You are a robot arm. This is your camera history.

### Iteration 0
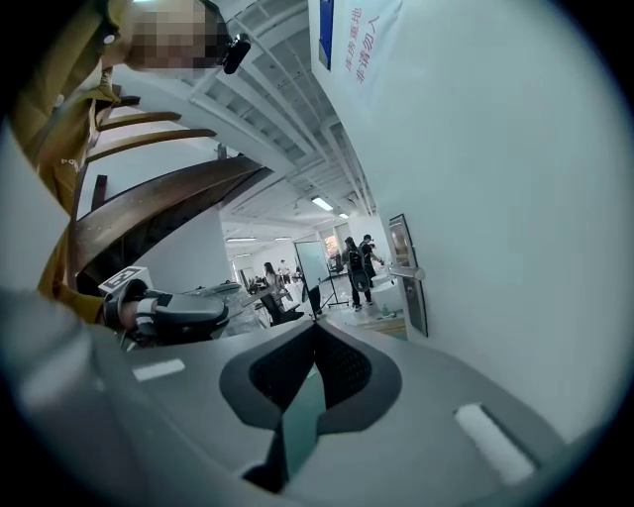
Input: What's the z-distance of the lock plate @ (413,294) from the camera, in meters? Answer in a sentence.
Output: The camera is 0.35 m from the lock plate @ (413,294).
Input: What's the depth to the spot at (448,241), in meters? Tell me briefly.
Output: 0.21 m from the camera.
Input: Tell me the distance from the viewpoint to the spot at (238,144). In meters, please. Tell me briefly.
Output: About 1.17 m from the camera.

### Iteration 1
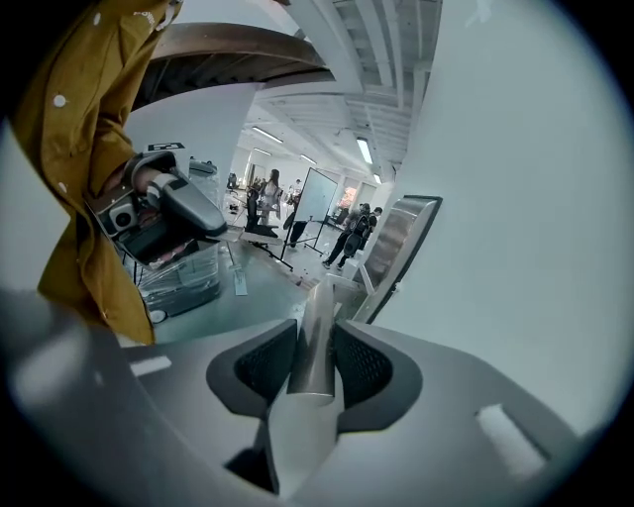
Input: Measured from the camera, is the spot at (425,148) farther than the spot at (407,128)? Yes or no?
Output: no
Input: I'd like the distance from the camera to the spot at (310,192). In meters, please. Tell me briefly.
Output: Estimated at 2.37 m.
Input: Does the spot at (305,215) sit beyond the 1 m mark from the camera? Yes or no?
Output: yes
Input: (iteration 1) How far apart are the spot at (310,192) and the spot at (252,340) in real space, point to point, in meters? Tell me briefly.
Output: Around 2.51 m.
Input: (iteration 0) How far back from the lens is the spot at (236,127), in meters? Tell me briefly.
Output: Close to 0.98 m.

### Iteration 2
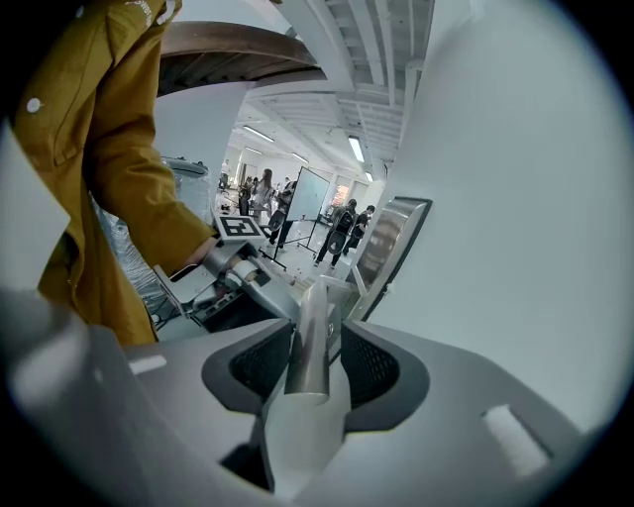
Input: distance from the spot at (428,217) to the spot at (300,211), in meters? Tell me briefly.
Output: Roughly 2.64 m.
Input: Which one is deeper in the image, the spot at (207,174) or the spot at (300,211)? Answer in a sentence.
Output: That's the spot at (300,211).
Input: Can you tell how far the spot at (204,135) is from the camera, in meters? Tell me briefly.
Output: Looks like 1.42 m.
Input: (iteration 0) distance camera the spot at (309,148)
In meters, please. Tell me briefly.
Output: Roughly 1.50 m.
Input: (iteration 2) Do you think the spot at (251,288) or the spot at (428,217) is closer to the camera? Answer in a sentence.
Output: Pretty sure it's the spot at (428,217).
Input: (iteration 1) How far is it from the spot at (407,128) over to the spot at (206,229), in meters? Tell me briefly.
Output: 2.48 m or so.
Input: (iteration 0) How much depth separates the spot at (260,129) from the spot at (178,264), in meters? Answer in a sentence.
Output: It's 0.30 m farther away.
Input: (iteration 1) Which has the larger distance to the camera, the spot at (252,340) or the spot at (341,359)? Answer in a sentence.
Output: The spot at (341,359) is further away.
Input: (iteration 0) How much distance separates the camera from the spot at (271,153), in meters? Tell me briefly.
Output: Close to 1.48 m.
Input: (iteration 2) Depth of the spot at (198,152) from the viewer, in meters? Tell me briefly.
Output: Roughly 1.50 m.
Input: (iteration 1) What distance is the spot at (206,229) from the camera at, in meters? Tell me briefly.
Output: Looks like 0.15 m.
